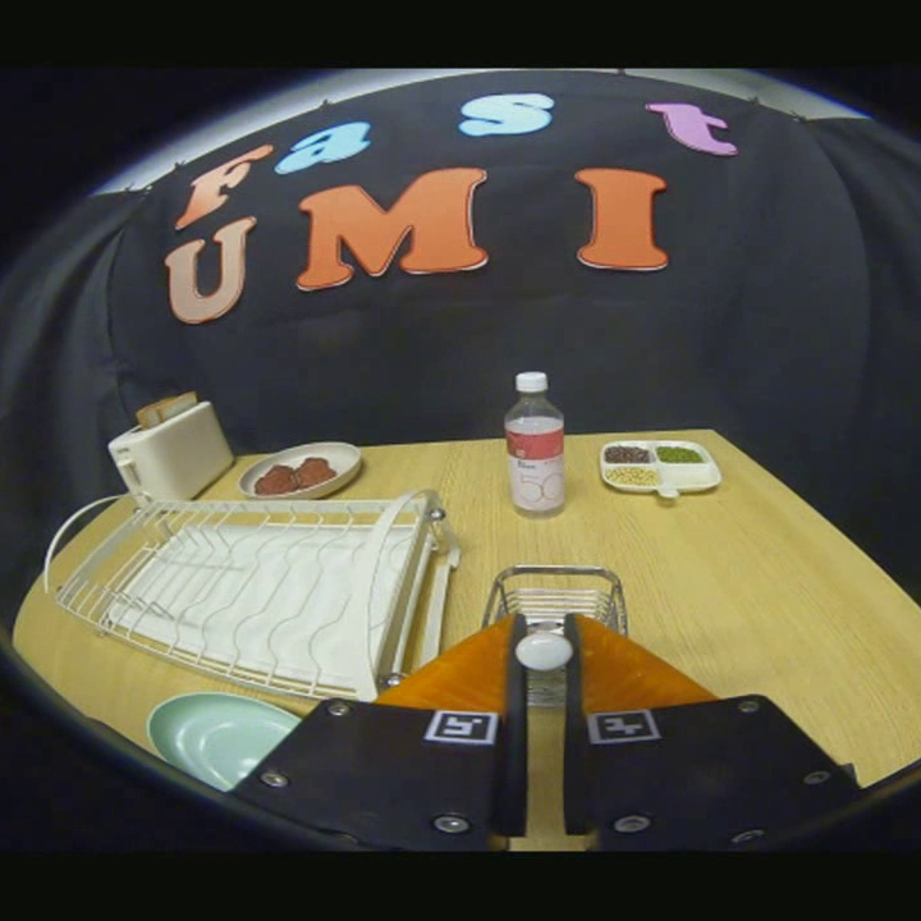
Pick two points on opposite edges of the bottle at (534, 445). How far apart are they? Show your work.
Real size ≈ 14.6 cm
Edge pixels: (533, 372), (535, 515)
Size in pixels = sqrt((535 - 533)^2 + (515 - 372)^2) = 143 px
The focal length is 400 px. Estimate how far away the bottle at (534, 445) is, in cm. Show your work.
Depth = focal length * real size / size in pixels = 400 * 14.6 / 143 = 40.8 cm
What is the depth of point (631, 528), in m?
0.388
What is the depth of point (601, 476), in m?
0.453
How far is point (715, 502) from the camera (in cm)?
41.1
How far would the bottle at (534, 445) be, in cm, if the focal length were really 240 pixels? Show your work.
Depth = focal length * real size / size in pixels = 240 * 14.6 / 143 = 24.5 cm
